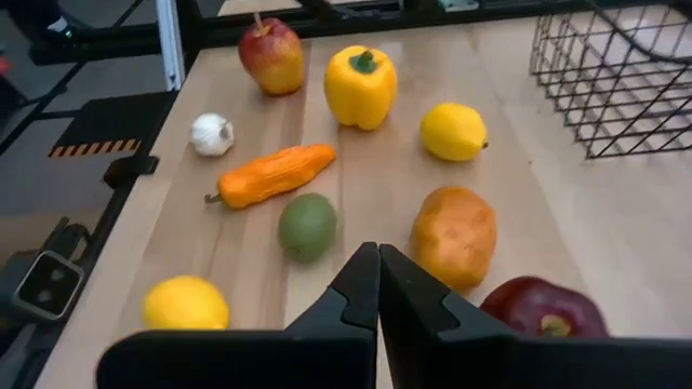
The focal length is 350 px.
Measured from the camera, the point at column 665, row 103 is 38.3 cm away.
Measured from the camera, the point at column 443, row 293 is 7.2 cm away.
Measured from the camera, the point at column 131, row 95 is 200.3 cm away.
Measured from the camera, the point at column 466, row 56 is 47.6 cm away.
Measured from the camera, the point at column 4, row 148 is 177.1 cm away.
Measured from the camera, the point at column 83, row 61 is 57.8 cm away.
